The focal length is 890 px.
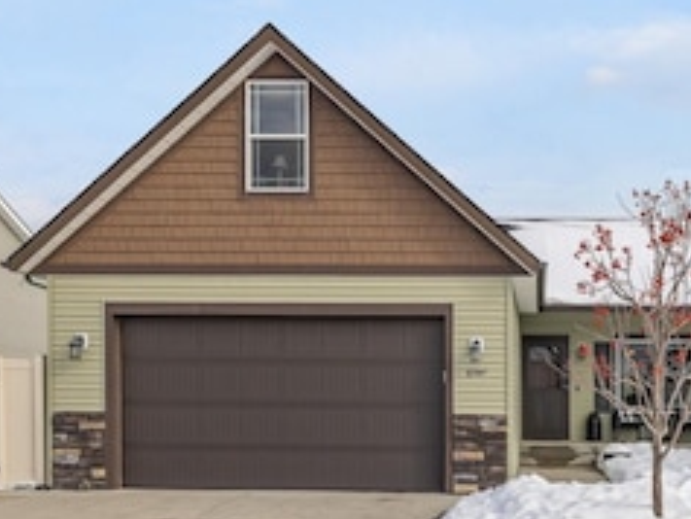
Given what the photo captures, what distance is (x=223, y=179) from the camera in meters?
12.8

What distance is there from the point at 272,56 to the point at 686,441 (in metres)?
10.6

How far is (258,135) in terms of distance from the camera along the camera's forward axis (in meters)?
12.7

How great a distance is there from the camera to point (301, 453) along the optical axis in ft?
39.3

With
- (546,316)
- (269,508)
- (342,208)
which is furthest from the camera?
(546,316)

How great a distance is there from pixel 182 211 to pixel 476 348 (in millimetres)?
4439

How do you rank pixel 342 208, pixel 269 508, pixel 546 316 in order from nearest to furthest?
pixel 269 508 < pixel 342 208 < pixel 546 316

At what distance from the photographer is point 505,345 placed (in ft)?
39.0

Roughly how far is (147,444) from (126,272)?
7.73ft

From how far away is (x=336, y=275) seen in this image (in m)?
12.3

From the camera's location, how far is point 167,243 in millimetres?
12808

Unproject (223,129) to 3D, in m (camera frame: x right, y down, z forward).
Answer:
(-1.57, -1.73, 12.87)

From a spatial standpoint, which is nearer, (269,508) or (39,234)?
(269,508)

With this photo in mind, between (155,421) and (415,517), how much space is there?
4402 mm

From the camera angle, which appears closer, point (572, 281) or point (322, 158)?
point (322, 158)

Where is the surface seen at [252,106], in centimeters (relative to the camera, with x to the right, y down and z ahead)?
(-117, -205, 1280)

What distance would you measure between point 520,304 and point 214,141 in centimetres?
589

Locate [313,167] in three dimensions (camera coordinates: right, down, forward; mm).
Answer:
(-359, -1219, 12531)

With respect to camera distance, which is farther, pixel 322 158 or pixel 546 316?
pixel 546 316

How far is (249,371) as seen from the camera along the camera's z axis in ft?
40.8

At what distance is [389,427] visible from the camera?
11937mm

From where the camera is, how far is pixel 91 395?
12.7 metres

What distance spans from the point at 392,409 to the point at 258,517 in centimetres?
271
